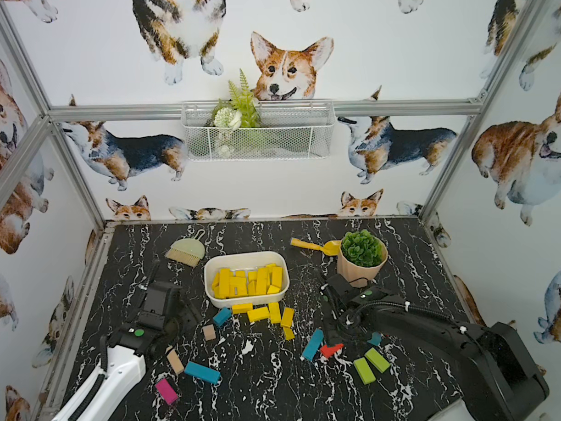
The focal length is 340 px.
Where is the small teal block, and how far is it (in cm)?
(223, 315), 97.6 cm
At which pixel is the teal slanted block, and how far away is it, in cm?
(313, 343), 93.8 cm
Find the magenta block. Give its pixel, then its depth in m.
(163, 387), 0.862 m
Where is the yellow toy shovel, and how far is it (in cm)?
(330, 249), 115.8 cm
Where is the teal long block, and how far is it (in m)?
(205, 373), 0.879 m
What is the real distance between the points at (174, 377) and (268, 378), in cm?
24.1
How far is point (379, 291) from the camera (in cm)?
67.0
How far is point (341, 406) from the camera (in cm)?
83.6
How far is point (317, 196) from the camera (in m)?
1.222
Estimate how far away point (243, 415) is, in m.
0.826
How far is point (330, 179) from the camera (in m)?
1.155
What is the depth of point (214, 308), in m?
1.009
